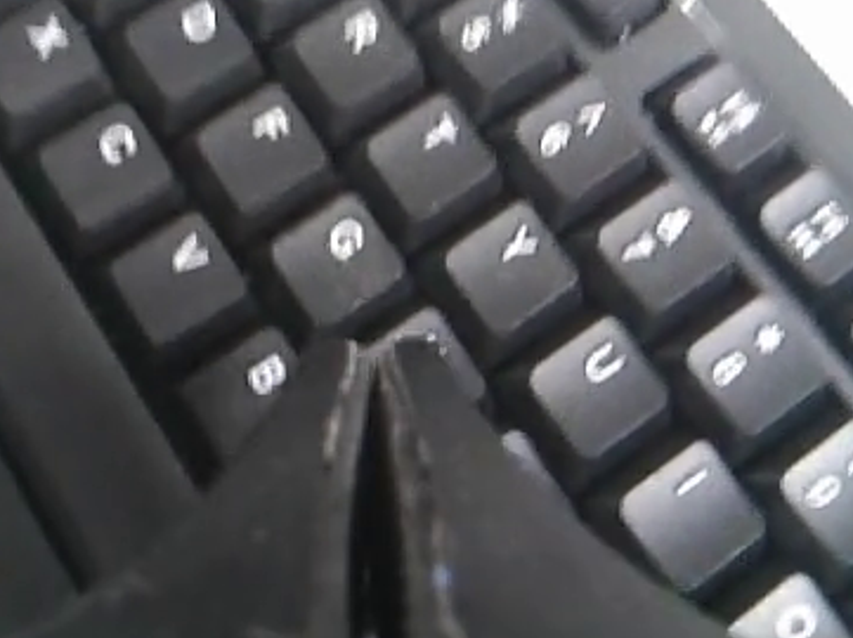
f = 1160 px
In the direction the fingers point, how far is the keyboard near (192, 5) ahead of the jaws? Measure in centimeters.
about 6.3 centimeters
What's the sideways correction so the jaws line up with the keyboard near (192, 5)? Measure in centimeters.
left: 2.4 centimeters
